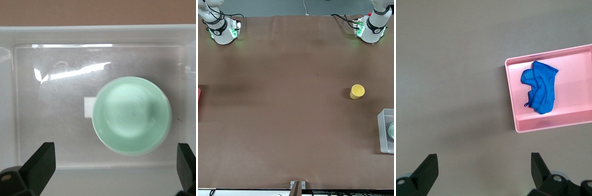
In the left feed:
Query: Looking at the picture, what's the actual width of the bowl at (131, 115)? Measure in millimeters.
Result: Approximately 134 mm.
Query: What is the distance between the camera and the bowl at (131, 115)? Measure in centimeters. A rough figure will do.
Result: Roughly 36 cm.
